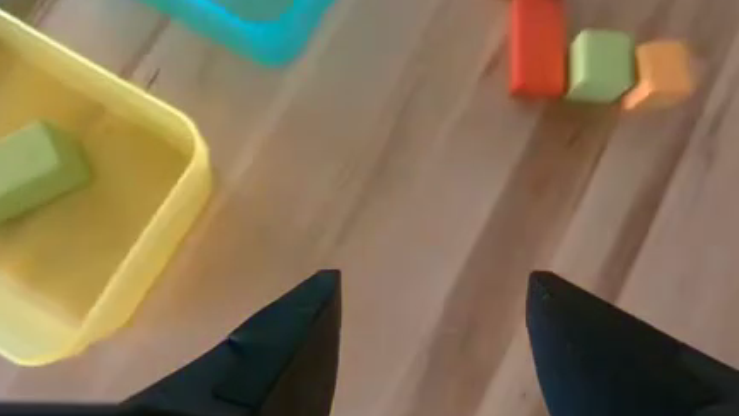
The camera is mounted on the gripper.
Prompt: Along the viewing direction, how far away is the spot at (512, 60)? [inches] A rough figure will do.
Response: Somewhere near 13 in.

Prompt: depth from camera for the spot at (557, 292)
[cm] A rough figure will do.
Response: The camera is 9 cm from the spot at (557, 292).

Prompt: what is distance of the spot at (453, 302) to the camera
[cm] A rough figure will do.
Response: I'd say 30 cm.

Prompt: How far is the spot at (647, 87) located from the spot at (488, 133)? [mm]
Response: Around 93 mm, point to point.

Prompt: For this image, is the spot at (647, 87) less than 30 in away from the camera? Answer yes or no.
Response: Yes

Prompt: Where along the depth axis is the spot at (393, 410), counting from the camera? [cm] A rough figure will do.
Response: Somewhere near 29 cm.

